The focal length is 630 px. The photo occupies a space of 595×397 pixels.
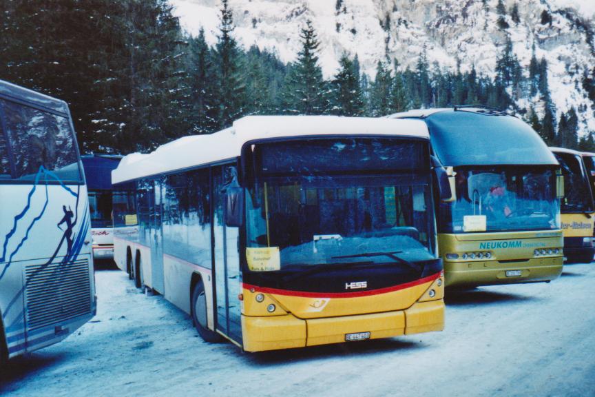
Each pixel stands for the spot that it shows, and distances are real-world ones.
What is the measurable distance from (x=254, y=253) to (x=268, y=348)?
1028 mm

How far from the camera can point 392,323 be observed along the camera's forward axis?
7.12 m

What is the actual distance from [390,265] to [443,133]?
15.0ft

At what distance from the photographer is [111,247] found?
68.4 ft

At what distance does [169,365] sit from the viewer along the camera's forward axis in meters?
7.28

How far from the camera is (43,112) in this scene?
7.89 metres

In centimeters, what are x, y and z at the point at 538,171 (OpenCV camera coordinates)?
(420, -46, 1091)

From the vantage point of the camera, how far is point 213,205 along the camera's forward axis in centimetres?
818

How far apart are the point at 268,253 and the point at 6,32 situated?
99.7ft

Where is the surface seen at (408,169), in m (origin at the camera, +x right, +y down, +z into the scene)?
(1.30, -0.33, 7.35)

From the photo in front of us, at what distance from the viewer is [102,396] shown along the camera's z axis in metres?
6.11

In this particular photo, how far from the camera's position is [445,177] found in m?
7.49

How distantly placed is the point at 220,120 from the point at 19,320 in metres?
47.2

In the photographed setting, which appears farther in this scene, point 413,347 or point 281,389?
point 413,347

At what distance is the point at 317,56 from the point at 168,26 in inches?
833

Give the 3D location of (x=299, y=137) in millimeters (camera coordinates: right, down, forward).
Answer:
(26, -668, 6875)

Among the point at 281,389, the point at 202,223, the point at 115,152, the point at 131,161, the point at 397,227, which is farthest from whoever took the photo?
the point at 115,152

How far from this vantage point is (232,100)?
177 ft

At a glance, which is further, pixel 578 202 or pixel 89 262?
pixel 578 202

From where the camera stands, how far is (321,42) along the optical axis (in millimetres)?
61406

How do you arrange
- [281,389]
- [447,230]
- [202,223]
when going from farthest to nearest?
[447,230], [202,223], [281,389]

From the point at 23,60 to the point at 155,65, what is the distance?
25.4 ft

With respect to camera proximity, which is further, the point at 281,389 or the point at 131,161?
the point at 131,161
